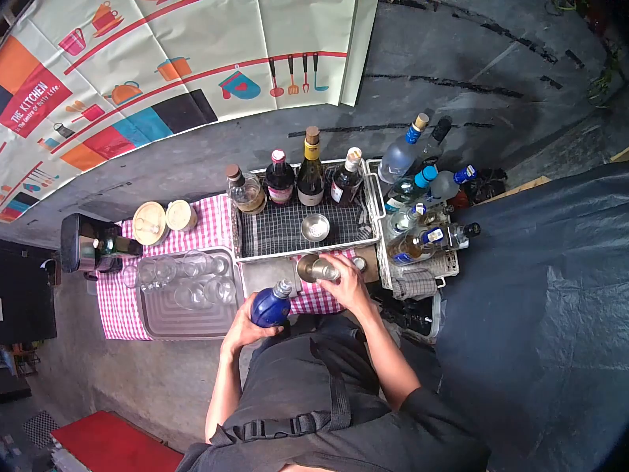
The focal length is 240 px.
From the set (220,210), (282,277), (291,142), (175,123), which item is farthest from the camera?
(220,210)

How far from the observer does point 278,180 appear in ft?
1.83

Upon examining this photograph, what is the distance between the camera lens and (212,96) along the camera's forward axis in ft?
1.18

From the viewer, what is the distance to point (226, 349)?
0.45 m

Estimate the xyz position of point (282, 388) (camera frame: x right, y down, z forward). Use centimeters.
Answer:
(-4.7, 23.6, 32.0)

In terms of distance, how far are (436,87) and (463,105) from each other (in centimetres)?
13.0

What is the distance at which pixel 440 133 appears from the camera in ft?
1.64

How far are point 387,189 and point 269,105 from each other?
409 millimetres

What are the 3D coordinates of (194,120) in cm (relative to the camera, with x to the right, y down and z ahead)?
(-24.0, -23.5, 41.0)

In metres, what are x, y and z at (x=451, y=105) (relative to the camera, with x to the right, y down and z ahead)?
(0.342, -0.321, 0.467)

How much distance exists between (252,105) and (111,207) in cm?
71.3

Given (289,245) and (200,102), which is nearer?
(200,102)

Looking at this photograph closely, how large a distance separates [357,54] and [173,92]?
0.32 metres

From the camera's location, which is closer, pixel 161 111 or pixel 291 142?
pixel 161 111

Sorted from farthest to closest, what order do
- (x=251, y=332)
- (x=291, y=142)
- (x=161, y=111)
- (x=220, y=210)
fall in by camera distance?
(x=220, y=210), (x=291, y=142), (x=251, y=332), (x=161, y=111)

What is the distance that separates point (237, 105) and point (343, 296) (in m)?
0.45

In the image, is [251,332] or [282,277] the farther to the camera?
[282,277]

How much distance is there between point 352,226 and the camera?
73.0cm

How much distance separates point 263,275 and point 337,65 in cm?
56.8

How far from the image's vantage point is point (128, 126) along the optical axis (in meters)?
0.35

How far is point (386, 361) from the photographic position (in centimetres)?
42.9

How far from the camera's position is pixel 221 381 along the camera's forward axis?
41.4 cm

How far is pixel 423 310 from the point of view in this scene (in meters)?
0.80
